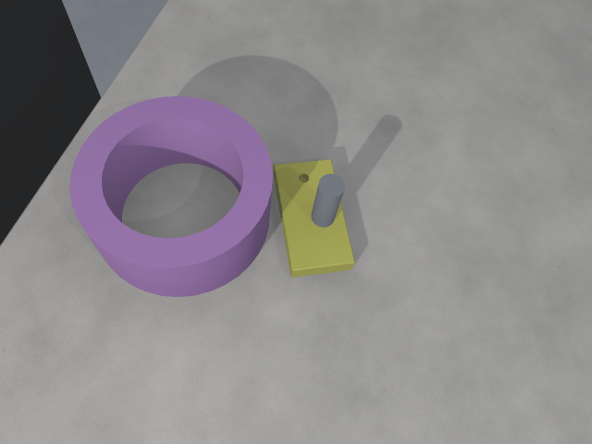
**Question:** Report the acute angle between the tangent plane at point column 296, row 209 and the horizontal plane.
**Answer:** 0 deg.

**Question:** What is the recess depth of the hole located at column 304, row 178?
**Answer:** 0.6 cm.

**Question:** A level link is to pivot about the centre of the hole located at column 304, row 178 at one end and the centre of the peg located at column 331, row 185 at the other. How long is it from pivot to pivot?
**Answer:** 2.9 cm.

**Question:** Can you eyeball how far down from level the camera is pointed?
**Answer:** 64 deg.

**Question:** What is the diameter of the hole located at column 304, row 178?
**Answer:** 0.7 cm.

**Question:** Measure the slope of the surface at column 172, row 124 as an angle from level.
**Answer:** 90 deg.

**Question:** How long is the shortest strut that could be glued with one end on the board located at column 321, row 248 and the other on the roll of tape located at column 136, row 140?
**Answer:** 0.6 cm.

